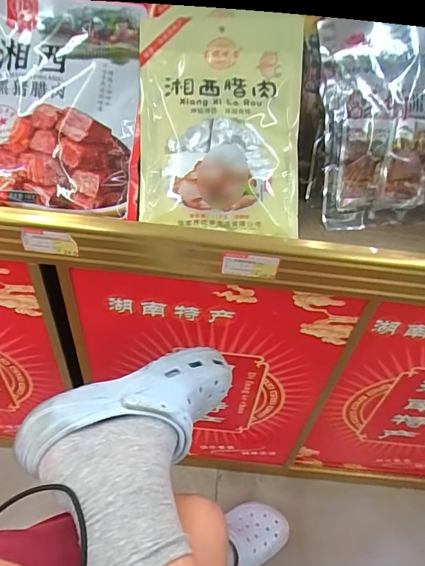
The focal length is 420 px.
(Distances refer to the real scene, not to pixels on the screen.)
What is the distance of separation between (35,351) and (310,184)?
1.717 ft

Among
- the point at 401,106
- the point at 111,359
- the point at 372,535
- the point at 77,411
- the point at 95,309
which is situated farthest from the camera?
the point at 372,535

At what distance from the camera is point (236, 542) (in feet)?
2.666

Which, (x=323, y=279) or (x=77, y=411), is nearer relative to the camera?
(x=77, y=411)

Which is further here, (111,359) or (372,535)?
(372,535)

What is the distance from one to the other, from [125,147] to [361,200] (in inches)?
12.36

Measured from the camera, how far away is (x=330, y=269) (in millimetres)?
512

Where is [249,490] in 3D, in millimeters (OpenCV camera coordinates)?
(88, 490, 992)

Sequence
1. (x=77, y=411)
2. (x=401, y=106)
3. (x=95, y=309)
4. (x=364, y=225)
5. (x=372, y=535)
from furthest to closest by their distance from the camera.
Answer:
1. (x=372, y=535)
2. (x=95, y=309)
3. (x=364, y=225)
4. (x=401, y=106)
5. (x=77, y=411)

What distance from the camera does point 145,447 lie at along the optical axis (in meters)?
0.434

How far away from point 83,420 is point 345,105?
0.474m

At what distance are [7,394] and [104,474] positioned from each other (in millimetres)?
520

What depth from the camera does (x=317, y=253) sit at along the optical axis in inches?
19.65

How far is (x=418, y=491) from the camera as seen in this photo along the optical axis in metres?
1.014

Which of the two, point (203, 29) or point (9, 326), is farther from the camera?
point (9, 326)

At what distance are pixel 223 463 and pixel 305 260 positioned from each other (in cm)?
67.1

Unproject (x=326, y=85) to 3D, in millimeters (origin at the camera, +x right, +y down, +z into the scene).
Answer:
(141, -244, 519)

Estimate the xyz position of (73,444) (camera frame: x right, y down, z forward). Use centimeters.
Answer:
(-13.9, 16.1, 41.9)

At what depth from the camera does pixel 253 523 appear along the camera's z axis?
0.885 m

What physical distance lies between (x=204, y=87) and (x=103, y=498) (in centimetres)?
46.3

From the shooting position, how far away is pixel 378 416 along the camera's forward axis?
800mm

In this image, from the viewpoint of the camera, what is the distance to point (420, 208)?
579 mm

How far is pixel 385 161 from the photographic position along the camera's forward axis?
0.536m
